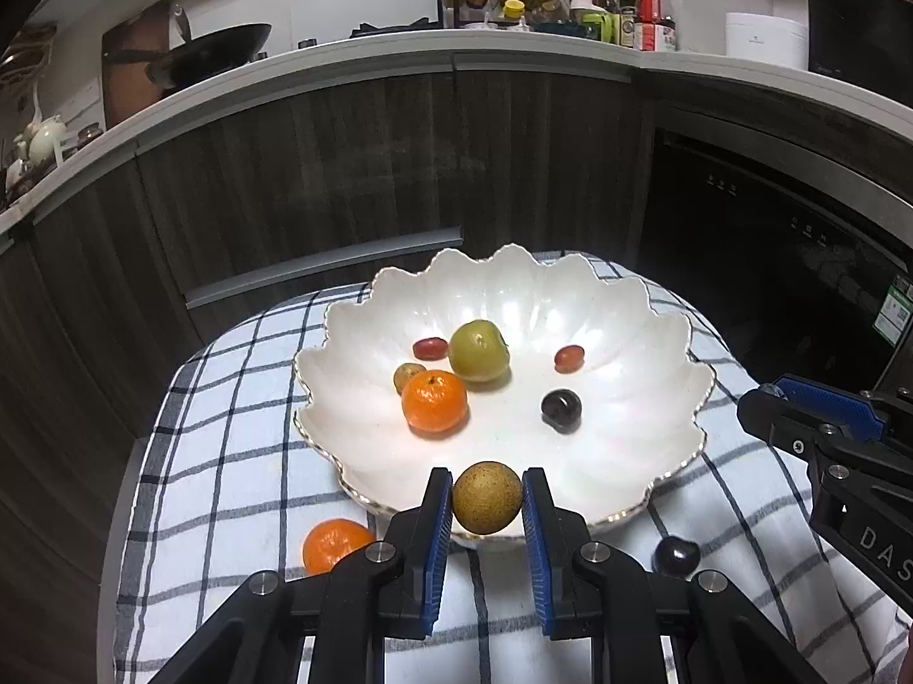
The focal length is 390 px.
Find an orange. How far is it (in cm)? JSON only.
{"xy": [433, 396], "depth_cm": 25.6}
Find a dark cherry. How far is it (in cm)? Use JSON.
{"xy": [562, 408], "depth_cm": 26.3}
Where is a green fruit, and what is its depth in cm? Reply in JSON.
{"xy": [478, 351], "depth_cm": 28.3}
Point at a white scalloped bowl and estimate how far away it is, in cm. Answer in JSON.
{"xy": [640, 391], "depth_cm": 28.1}
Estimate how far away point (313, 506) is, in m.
0.234
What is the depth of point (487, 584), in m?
0.199
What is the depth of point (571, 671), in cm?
15.6
